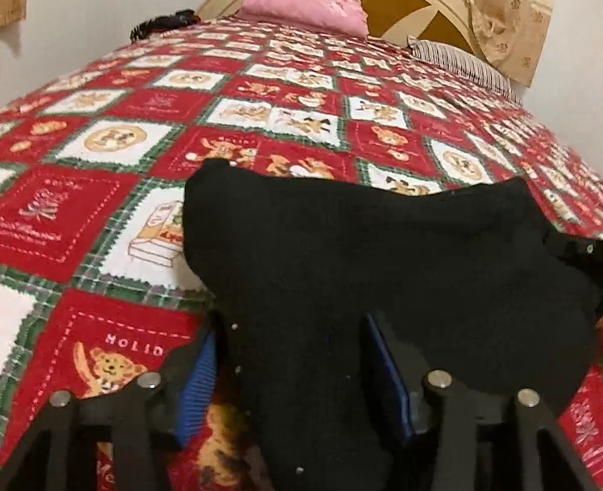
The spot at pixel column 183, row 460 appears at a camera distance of 3.4 in.
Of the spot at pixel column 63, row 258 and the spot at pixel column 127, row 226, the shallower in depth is the spot at pixel column 63, row 258.
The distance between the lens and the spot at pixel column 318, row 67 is 20.1 in.
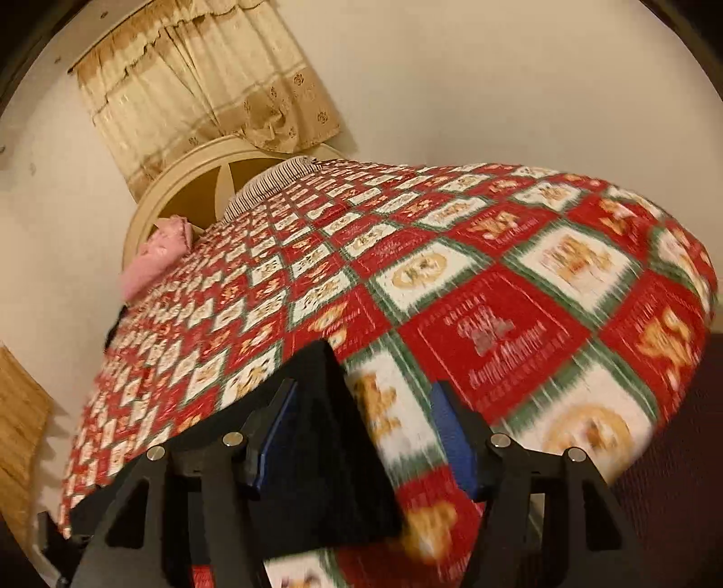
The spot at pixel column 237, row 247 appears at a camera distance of 32.1 in.
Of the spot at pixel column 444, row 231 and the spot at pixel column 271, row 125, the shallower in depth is the spot at pixel column 444, row 231.
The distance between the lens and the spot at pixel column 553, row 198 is 9.3 in.
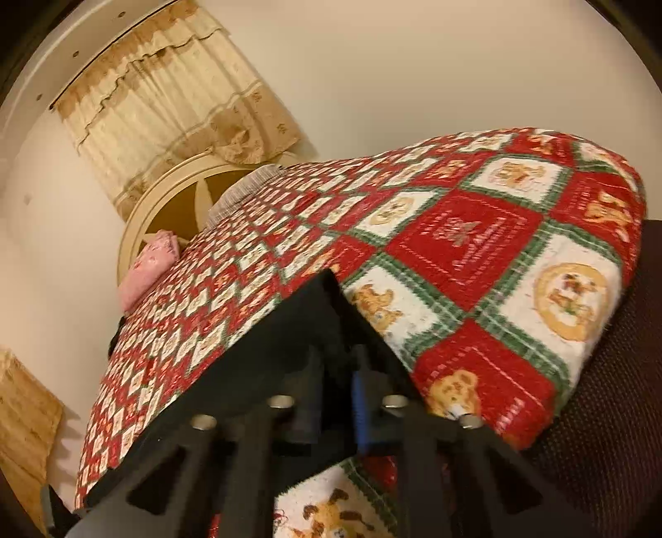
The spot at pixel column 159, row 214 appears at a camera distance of 58.4 in.
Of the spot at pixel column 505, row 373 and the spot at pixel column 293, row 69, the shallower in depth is the spot at pixel column 505, row 373.
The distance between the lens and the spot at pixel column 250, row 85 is 53.6 in.
